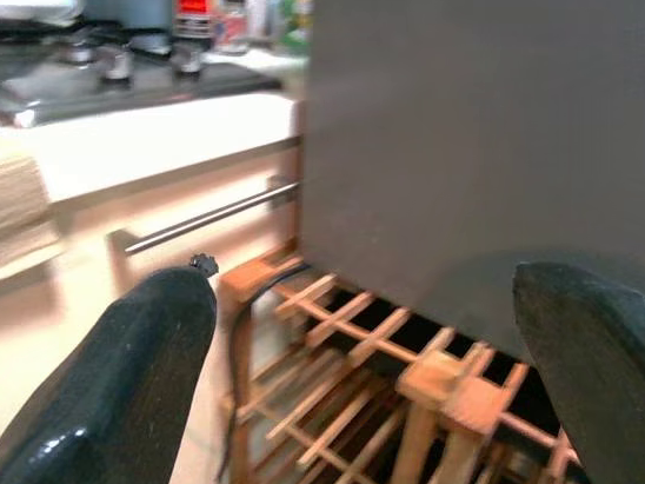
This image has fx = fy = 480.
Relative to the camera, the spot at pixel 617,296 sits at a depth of 7.5 cm.
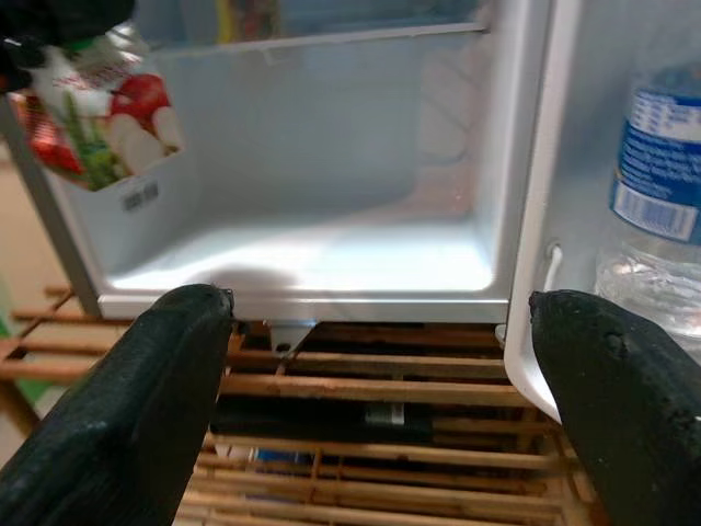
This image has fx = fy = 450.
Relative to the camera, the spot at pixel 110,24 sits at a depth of 24.3 cm.
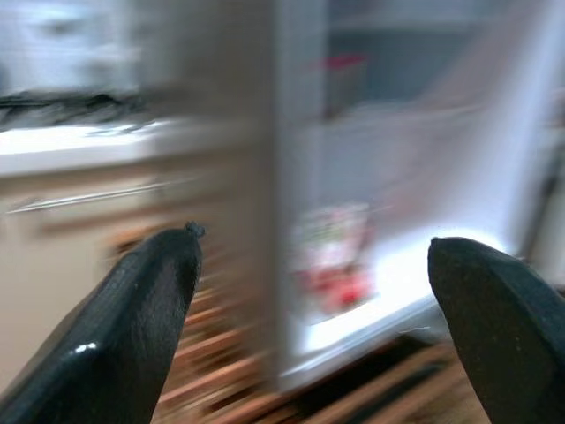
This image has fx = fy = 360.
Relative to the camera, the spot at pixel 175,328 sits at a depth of 8.3 cm.
